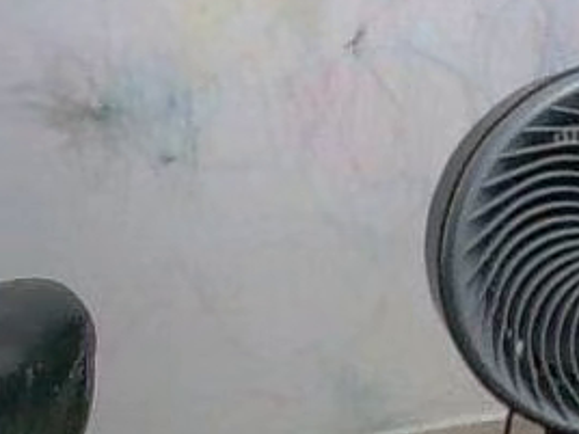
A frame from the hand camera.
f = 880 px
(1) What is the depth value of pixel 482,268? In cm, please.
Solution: Roughly 58.1cm from the viewpoint.
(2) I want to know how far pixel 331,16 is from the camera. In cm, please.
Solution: Estimated at 129.6cm.
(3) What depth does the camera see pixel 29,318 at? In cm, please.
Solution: Close to 8.5cm.
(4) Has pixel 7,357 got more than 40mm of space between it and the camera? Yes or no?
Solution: yes
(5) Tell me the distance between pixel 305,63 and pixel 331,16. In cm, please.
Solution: My estimate is 7.6cm.
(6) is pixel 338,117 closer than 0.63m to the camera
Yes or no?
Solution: no
